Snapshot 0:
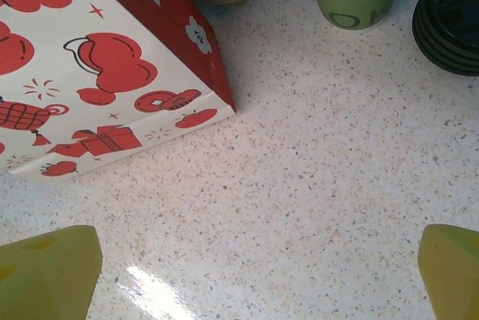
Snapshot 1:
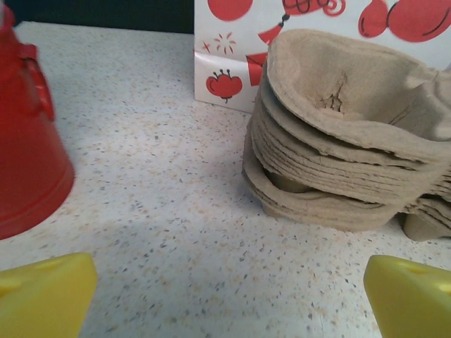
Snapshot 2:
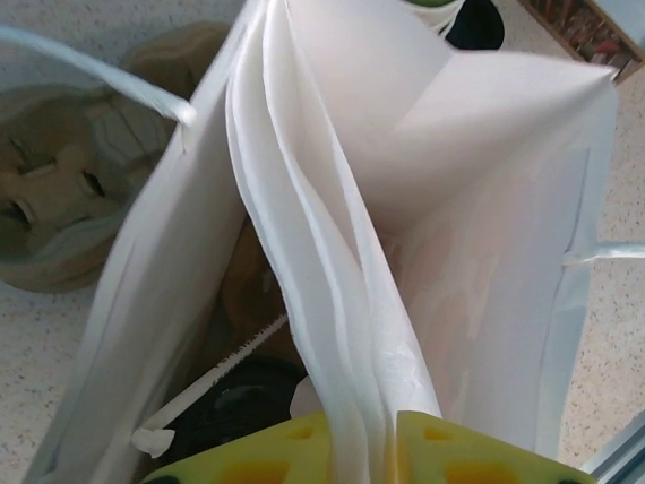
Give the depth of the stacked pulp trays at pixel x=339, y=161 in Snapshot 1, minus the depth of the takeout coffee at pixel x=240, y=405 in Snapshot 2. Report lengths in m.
-0.091 m
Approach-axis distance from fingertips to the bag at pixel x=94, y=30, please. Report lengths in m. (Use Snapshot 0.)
~0.126 m
